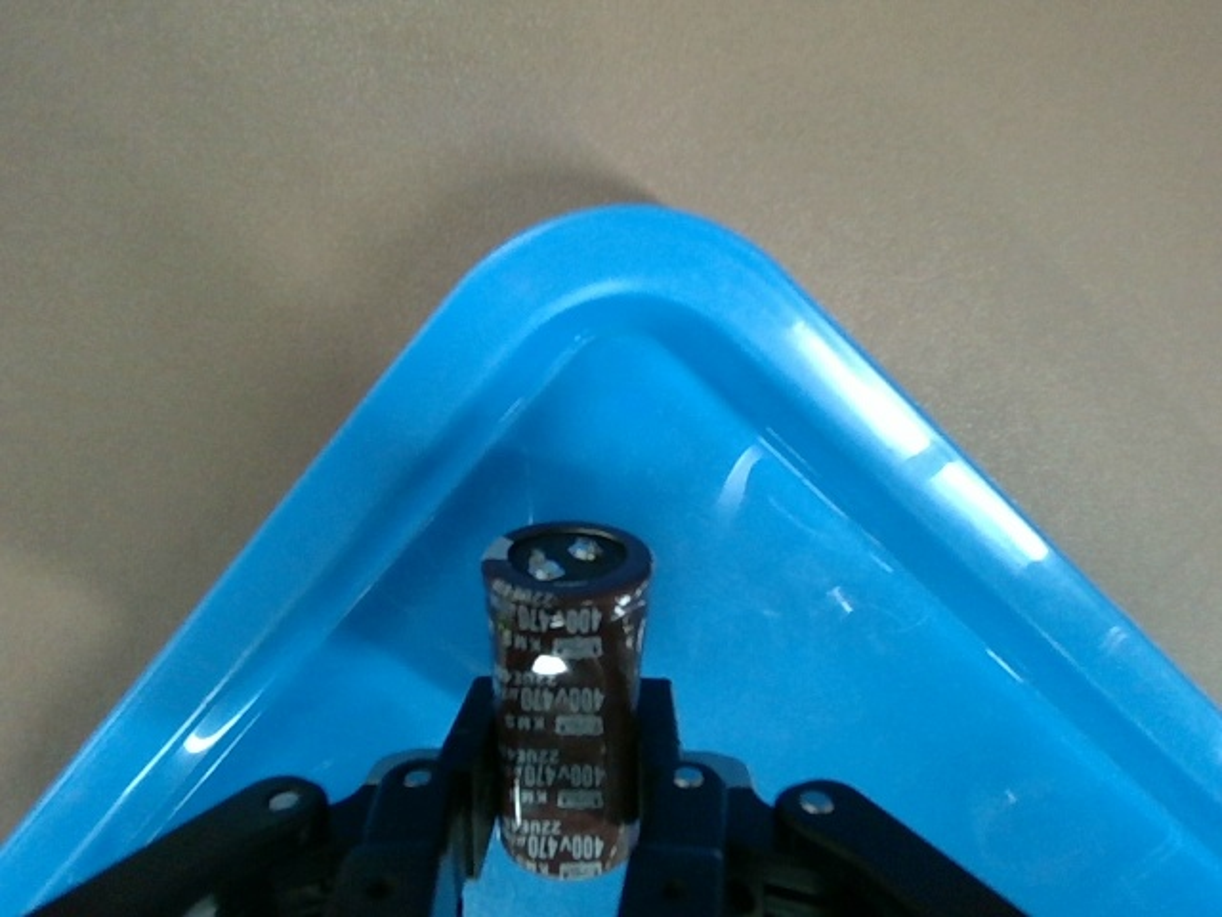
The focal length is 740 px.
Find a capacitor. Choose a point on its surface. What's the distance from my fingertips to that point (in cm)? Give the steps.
Where the fingertips would meet: pixel (570, 746), depth ~ 16.4 cm
Capacitor: pixel (568, 709), depth ~ 12.3 cm
Forward = object depth - fingertip depth = 12.3 - 16.4 = -4.1 cm
Right of the fingertips ~ 0.2 cm
Down from the fingertips ~ -2.2 cm
Total distance = sqrt(forward**2 + right**2 + down**2) = sqrt((-4.1)**2 + 0.2**2 + (-2.2)**2) = 4.7 cm
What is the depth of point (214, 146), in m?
0.14
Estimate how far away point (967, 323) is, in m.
0.15
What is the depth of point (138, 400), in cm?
15.3
